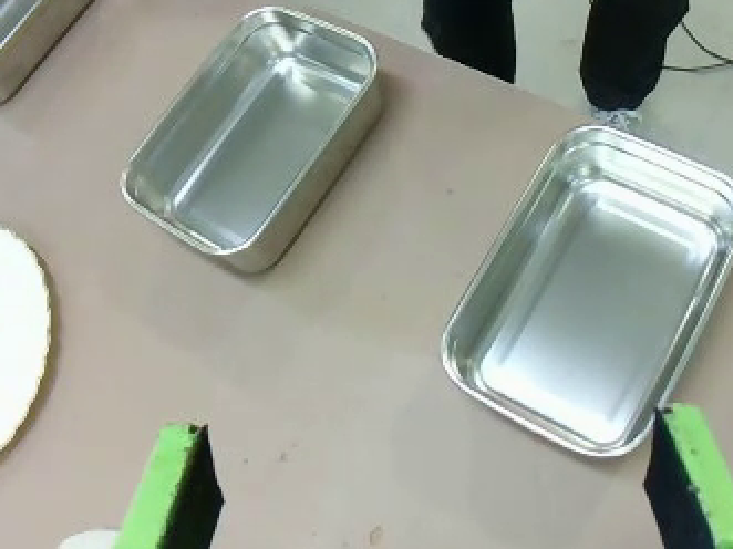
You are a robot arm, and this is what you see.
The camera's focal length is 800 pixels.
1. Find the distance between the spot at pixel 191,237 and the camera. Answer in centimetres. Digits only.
54.0
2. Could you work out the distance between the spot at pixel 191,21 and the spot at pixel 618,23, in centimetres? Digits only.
75.0
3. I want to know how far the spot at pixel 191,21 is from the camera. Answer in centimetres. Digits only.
67.0
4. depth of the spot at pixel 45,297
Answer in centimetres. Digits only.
58.2
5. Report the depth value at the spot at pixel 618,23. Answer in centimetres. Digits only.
115.6
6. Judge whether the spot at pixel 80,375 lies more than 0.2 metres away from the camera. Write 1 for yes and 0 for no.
1
